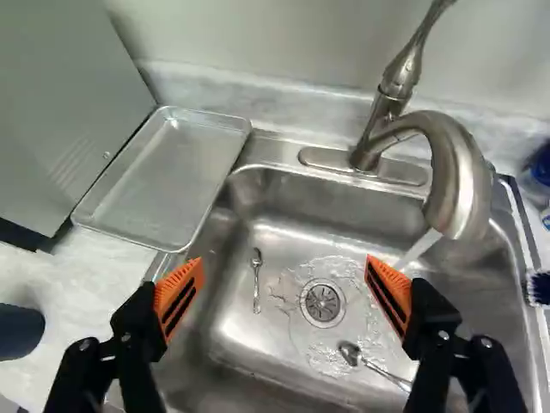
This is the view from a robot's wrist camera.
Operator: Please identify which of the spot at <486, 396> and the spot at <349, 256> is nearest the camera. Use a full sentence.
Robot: Of the spot at <486, 396> and the spot at <349, 256>, the lower depth value goes to the spot at <486, 396>.
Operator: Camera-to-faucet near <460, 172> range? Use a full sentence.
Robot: The faucet near <460, 172> has a depth from the camera of 171 mm.
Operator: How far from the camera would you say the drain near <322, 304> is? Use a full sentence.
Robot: Looking through the camera, the drain near <322, 304> is about 503 mm away.
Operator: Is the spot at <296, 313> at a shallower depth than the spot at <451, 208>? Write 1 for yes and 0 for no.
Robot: 0
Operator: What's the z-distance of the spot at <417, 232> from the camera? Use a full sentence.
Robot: The camera sees the spot at <417, 232> at a depth of 461 mm.
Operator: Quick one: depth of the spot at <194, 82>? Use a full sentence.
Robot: The spot at <194, 82> appears at a camera distance of 444 mm.
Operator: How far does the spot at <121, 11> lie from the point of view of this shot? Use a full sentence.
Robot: The camera's distance to the spot at <121, 11> comes out to 374 mm.
